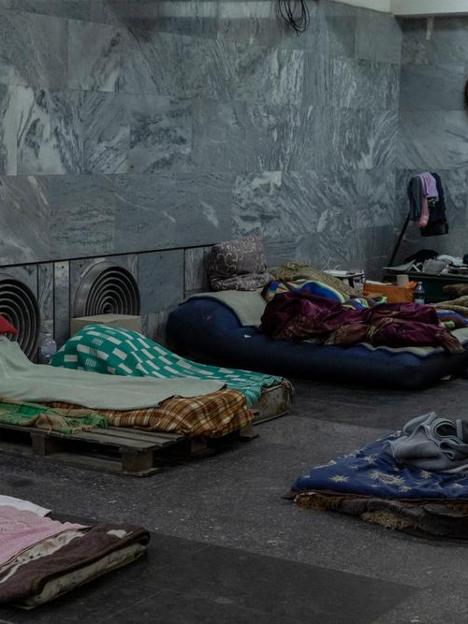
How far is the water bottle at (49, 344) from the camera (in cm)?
848.4
